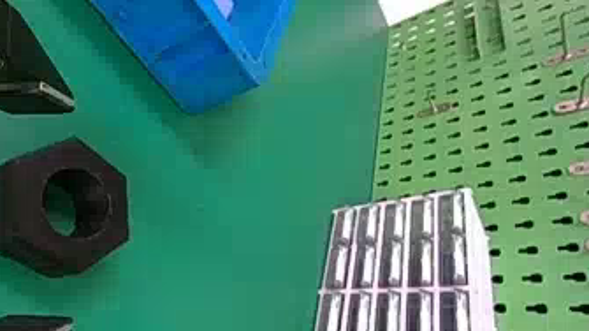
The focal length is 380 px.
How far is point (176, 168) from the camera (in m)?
0.407
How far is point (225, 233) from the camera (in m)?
0.456
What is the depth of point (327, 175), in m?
0.705
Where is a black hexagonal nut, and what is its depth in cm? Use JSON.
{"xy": [64, 166], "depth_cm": 25.7}
